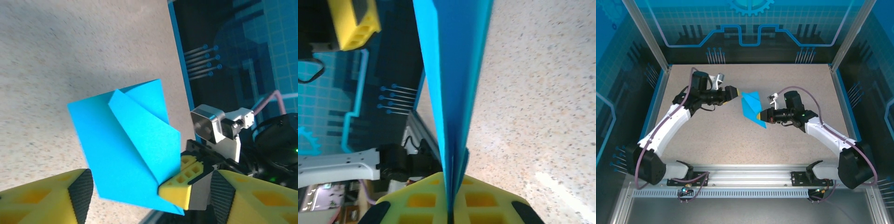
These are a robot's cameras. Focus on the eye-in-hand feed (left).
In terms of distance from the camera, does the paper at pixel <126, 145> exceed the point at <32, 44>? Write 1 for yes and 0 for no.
0
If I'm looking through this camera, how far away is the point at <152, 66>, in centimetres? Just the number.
57.0
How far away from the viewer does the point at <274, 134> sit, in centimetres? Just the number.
23.5
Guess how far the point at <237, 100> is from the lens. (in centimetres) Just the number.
69.8
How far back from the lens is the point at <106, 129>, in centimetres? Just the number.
17.4
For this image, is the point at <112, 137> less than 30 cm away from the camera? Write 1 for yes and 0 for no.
1
